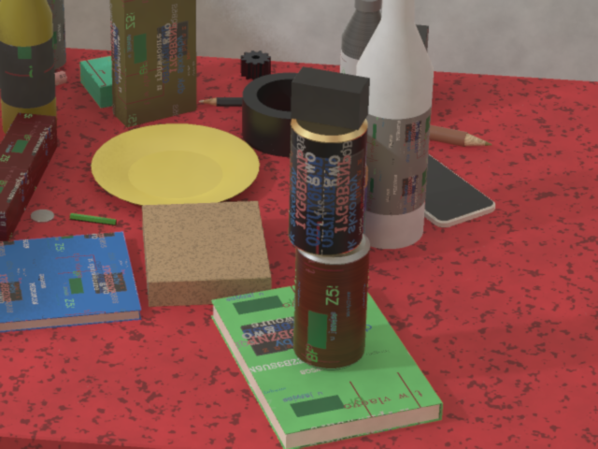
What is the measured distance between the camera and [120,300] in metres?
1.943

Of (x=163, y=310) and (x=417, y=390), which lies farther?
(x=163, y=310)

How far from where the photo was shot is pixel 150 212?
2047mm

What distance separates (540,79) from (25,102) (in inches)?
23.91

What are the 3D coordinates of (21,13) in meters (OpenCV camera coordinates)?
(-0.295, -0.224, 2.149)

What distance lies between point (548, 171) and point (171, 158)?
408 millimetres

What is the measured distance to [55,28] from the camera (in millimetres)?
2332

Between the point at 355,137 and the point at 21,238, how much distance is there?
478 millimetres

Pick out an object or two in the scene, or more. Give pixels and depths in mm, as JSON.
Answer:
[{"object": "book", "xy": [317, 393], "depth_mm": 1812}]

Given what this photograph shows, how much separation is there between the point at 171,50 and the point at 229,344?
458 millimetres

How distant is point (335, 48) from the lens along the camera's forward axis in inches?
105.83

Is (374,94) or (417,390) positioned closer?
(417,390)

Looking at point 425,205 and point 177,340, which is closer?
point 177,340

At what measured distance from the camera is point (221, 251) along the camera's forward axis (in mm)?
1989

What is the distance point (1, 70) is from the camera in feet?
7.203

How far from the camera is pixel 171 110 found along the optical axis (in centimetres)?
227.4

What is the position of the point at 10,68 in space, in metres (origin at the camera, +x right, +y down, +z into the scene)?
(-0.311, -0.168, 2.182)

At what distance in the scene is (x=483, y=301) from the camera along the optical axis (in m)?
1.977
